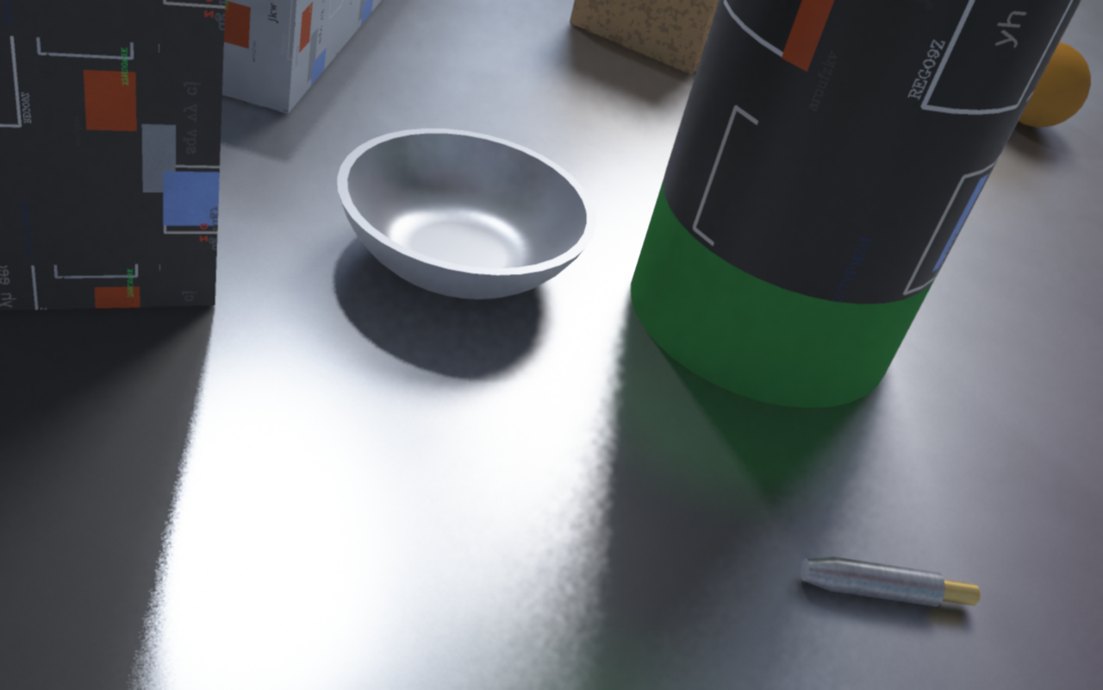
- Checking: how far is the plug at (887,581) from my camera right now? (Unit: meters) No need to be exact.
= 0.28
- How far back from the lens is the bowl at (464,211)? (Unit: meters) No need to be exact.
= 0.38
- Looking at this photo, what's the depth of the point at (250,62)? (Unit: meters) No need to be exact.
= 0.40
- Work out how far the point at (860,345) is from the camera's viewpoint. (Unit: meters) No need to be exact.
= 0.33
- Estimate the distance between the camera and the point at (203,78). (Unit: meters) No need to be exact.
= 0.27
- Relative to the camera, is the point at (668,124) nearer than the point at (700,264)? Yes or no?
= No
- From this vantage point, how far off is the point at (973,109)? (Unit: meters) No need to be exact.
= 0.28
